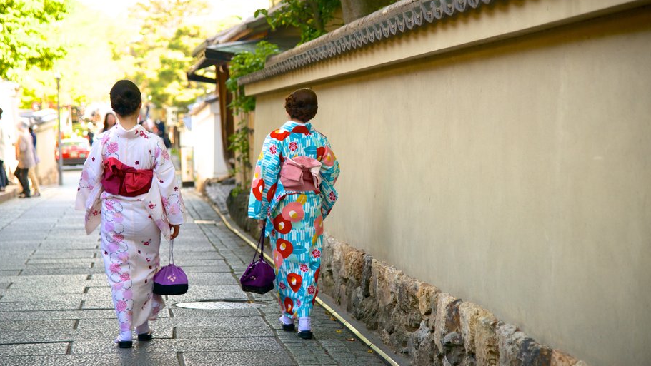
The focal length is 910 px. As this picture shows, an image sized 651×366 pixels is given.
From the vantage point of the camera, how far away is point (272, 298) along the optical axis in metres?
8.64

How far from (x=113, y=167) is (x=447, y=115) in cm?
237

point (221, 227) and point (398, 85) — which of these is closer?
point (398, 85)

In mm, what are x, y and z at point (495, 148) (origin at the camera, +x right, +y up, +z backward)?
(929, 187, -5012)

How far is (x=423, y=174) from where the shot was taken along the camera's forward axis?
21.0ft

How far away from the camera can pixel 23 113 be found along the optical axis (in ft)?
135

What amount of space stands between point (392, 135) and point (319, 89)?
286cm

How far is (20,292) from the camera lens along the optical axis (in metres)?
8.60

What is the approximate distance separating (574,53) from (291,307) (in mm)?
3695

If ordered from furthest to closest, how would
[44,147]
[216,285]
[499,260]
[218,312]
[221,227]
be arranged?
1. [44,147]
2. [221,227]
3. [216,285]
4. [218,312]
5. [499,260]

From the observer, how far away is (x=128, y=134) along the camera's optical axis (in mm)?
6428

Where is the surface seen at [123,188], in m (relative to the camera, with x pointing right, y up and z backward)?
(-1.44, -0.04, -6.47)

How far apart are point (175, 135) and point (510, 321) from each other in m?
51.4

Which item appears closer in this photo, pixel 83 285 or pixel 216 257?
pixel 83 285

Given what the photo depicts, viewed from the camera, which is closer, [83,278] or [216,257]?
[83,278]

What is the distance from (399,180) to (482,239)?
72.0 inches

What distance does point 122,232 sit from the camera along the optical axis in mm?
6485

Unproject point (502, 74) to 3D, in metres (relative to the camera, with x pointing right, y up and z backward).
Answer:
(0.95, 0.59, -4.94)

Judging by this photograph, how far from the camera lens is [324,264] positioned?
903 centimetres

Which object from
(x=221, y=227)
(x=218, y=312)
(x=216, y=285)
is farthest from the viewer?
(x=221, y=227)

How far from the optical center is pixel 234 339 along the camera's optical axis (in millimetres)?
6833

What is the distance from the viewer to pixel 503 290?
16.1 ft

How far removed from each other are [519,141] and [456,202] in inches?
43.0
